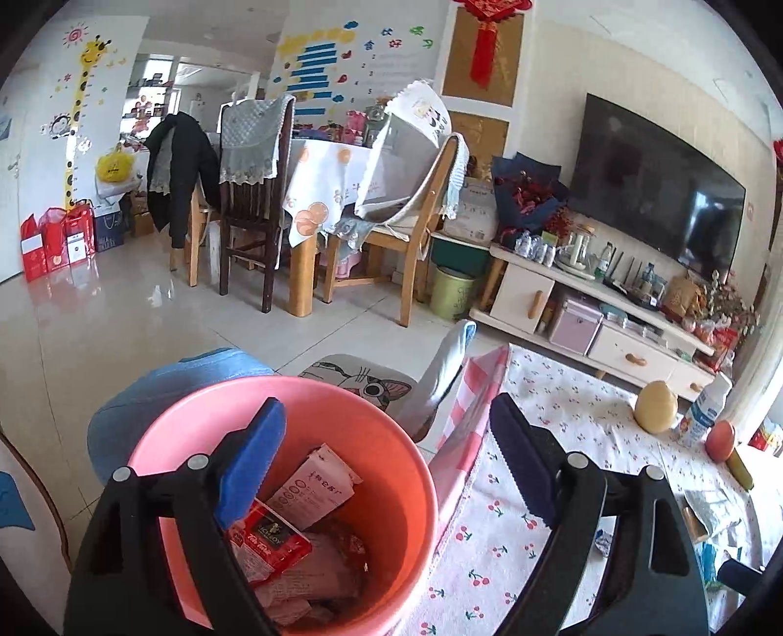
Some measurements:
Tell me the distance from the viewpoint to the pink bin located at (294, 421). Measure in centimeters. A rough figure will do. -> 25 centimeters
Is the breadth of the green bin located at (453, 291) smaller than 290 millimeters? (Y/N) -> Y
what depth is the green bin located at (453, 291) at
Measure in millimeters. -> 1498 millimeters
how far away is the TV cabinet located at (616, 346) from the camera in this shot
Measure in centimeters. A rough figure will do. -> 114 centimeters
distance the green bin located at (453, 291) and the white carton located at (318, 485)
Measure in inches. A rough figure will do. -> 53 inches
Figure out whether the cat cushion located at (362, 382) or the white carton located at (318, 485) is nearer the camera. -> the white carton
